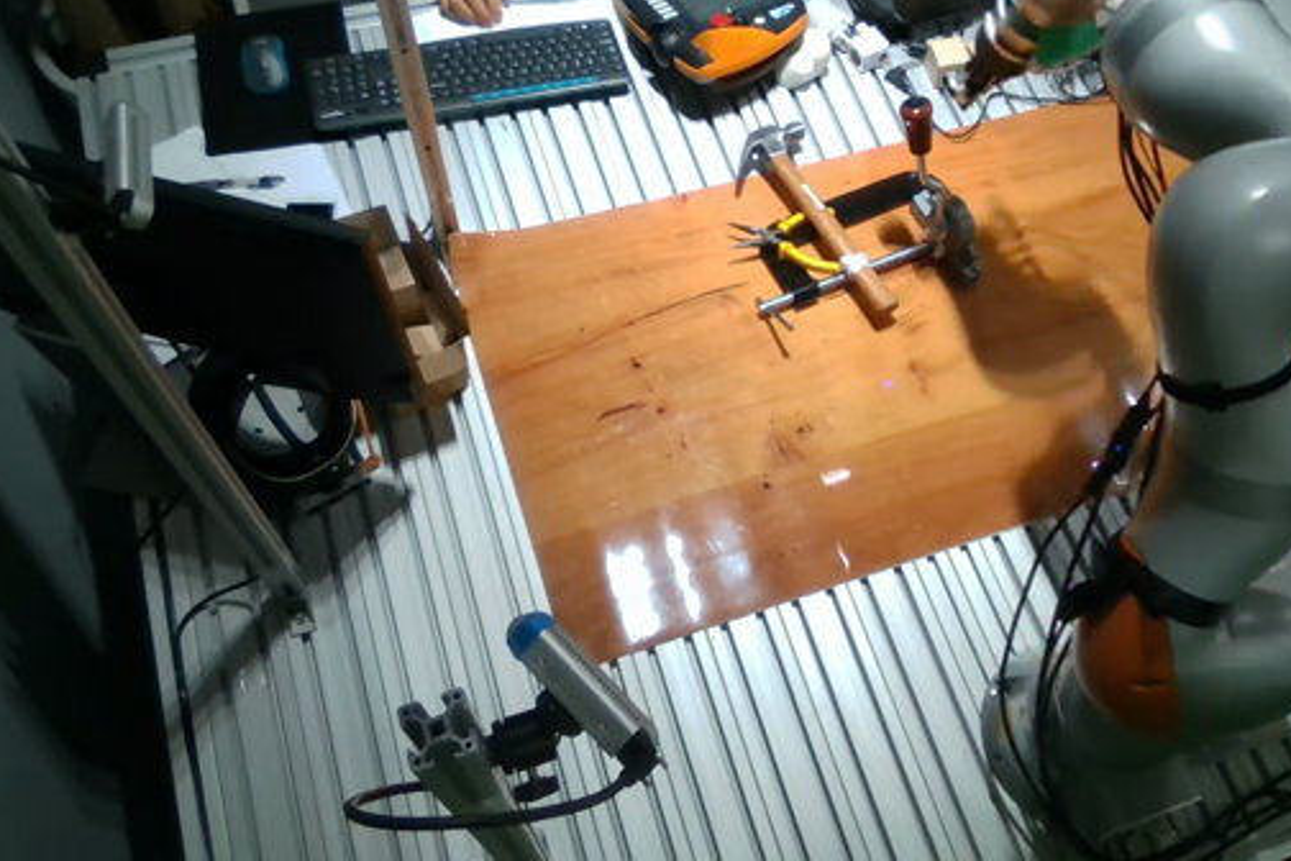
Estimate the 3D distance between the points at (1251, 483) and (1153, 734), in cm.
23.7
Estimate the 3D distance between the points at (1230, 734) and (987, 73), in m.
0.76
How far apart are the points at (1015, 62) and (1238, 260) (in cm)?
54.7
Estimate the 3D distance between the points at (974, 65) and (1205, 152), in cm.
43.0
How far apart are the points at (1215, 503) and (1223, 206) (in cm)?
24.0
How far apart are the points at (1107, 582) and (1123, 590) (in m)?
0.02
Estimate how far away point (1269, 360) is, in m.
0.84
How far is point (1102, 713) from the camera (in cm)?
98.4
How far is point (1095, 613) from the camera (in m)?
0.98
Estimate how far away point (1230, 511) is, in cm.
90.3
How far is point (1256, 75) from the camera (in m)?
0.90
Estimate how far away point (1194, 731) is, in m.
0.97
